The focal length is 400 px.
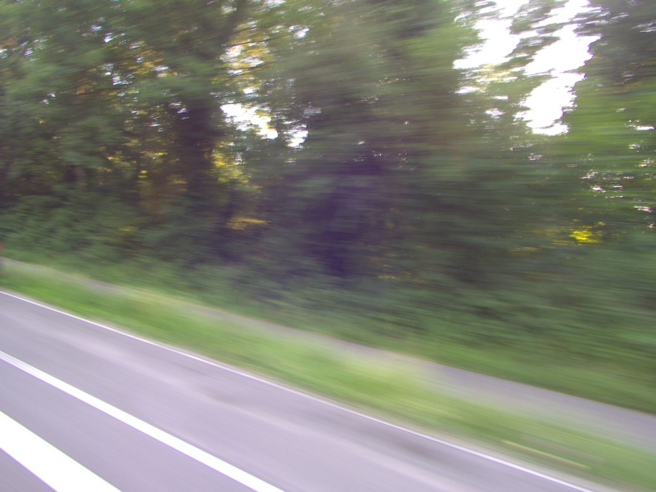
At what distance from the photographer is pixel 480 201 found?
9.48 meters

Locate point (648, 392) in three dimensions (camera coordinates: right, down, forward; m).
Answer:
(5.22, 2.31, 6.90)

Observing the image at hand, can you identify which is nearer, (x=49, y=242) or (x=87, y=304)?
(x=87, y=304)

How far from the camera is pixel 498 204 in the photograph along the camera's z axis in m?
9.52

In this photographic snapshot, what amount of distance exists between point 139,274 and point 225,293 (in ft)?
13.3

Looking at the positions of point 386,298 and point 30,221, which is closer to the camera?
point 386,298

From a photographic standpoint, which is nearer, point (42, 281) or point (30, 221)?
point (42, 281)

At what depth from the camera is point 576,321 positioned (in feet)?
27.2

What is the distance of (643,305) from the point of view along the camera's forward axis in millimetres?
8918

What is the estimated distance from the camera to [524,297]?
914 cm

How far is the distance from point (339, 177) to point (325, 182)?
1832 millimetres

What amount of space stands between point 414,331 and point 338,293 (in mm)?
2248

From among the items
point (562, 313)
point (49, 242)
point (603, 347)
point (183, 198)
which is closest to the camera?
point (603, 347)

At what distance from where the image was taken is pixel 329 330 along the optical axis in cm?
916

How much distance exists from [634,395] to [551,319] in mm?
2097

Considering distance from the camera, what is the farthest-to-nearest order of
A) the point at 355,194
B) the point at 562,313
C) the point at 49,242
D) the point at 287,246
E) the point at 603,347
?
1. the point at 49,242
2. the point at 287,246
3. the point at 355,194
4. the point at 562,313
5. the point at 603,347

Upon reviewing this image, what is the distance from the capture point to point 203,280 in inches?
503

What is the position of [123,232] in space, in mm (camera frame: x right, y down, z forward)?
(-7990, -522, 15325)

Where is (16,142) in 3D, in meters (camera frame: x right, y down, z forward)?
(-14.30, -4.56, 17.88)

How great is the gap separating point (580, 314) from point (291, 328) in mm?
5997

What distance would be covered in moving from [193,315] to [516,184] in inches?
256

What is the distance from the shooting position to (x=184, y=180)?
15.3 meters

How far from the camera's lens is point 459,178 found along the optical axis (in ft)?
24.7
